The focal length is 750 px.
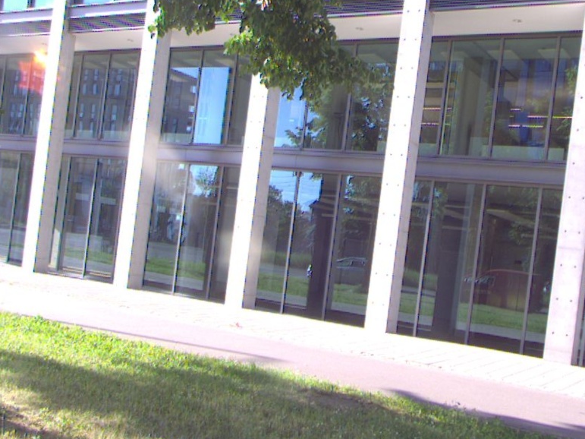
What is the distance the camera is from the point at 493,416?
8224mm

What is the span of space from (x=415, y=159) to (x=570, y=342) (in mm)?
4849

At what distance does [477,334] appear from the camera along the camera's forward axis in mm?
18049

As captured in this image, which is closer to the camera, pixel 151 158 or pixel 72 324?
pixel 72 324

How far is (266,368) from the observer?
9658 millimetres

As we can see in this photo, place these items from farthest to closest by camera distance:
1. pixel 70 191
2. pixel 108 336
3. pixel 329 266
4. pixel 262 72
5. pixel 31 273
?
pixel 70 191
pixel 31 273
pixel 329 266
pixel 108 336
pixel 262 72

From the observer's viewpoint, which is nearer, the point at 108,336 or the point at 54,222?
the point at 108,336

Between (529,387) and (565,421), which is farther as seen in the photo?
(529,387)

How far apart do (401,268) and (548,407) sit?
6.64 metres

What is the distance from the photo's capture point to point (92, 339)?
10841 millimetres

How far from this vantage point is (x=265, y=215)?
17830 mm

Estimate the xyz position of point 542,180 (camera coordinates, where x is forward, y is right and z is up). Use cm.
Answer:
(1557, 528, 79)

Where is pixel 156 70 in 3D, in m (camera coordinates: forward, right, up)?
(19.78, -3.48, 3.68)

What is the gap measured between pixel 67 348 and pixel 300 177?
1092 centimetres

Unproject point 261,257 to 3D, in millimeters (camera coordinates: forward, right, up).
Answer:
(17758, -729, -876)

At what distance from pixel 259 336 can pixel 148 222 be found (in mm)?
7815

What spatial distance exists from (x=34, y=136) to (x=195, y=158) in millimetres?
7368

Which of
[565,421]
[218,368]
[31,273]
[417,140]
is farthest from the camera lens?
[31,273]

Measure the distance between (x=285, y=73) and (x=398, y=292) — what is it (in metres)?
9.50

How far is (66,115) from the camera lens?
872 inches

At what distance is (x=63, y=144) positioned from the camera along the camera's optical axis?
22.1 m

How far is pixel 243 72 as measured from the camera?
7.61 meters

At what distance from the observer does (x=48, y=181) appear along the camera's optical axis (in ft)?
71.4
